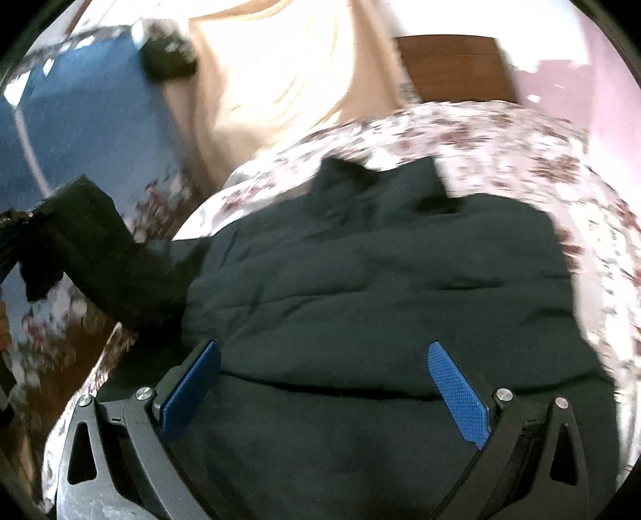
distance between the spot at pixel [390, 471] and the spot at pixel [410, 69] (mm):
1689
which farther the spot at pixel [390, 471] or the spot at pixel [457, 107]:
spot at pixel [457, 107]
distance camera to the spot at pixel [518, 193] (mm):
339
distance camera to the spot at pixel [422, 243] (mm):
264
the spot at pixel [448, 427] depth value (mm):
128
